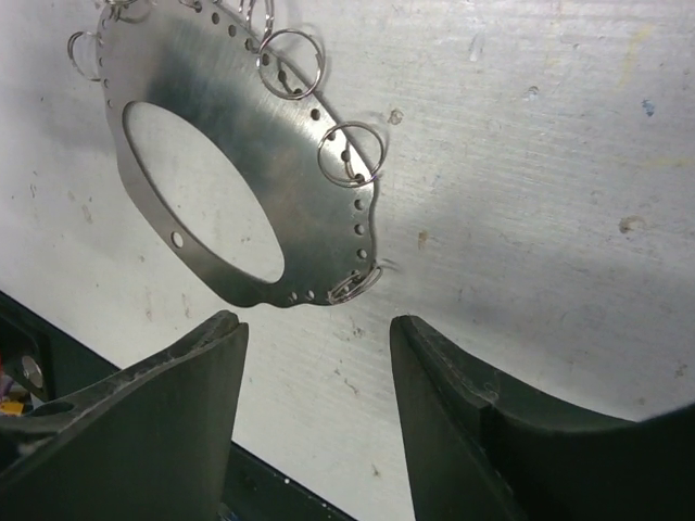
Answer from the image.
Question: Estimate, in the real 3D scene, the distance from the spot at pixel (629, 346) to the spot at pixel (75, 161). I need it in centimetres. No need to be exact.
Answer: around 28 centimetres

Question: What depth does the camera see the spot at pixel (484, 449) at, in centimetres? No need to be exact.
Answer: around 7 centimetres

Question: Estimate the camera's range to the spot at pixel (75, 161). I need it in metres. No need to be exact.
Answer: around 0.27 metres

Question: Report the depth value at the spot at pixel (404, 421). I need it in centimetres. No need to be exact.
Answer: around 13 centimetres

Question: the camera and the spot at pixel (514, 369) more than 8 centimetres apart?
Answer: yes

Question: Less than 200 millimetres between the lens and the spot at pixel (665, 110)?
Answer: yes

